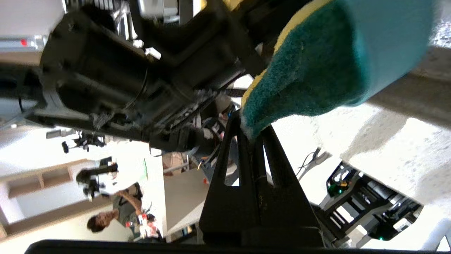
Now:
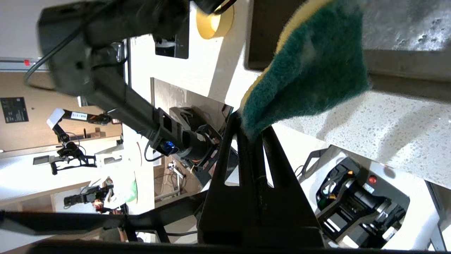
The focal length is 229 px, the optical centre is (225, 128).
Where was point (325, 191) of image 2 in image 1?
[336, 178]
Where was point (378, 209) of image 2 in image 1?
[392, 200]
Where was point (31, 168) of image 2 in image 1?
[45, 142]
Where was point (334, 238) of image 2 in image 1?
[345, 230]
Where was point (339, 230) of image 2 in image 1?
[350, 221]
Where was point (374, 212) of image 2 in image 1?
[387, 204]
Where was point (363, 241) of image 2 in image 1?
[373, 228]
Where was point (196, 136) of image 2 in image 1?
[203, 133]
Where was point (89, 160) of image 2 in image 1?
[98, 138]
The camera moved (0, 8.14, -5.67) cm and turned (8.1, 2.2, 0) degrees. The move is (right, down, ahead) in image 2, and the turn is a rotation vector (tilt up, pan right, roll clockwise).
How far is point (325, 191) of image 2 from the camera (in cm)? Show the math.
Same point in image 1: (336, 178)
Lens distortion: small
With the camera's turn undone = (336, 178) rotated by (-8.1, -2.2, 0) degrees = (330, 212)
Disparity in y = 212 − 191 = 21 px
Pixels from centre = 212 − 128 = 84 px
Depth = (focal length × move down − pixels from centre × move ahead) ÷ disparity = (229 × 8.14 − 84 × (-5.67)) ÷ 21 = (1864.06 − (-476.28)) ÷ 21 = 2340.34 ÷ 21 = 111.4 cm
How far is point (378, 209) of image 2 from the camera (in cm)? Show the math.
Same point in image 1: (392, 200)
Lens distortion: small
With the camera's turn undone = (392, 200) rotated by (-8.1, -2.2, 0) degrees = (388, 235)
Disparity in y = 235 − 209 = 26 px
Pixels from centre = 235 − 128 = 107 px
Depth = (focal length × move down − pixels from centre × move ahead) ÷ disparity = (229 × 8.14 − 107 × (-5.67)) ÷ 26 = (1864.06 − (-606.69)) ÷ 26 = 2470.75 ÷ 26 = 95.0 cm
